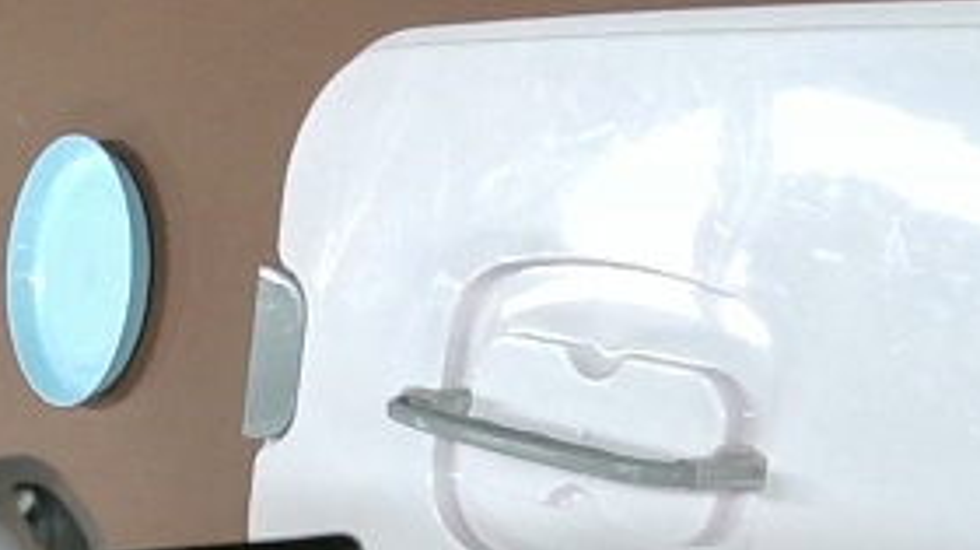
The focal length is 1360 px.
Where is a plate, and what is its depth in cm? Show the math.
Location: (78, 257)
Opposite edges: (78, 138), (78, 404)
Apparent size = 404 - 138 = 266 px
Physical size ≈ 18.1 cm
Depth = focal length · physical size / apparent size = 1360 · 18.1 / 266 = 92.5 cm
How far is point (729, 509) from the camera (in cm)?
36.1
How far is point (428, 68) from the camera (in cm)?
44.4
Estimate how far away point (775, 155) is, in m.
0.348
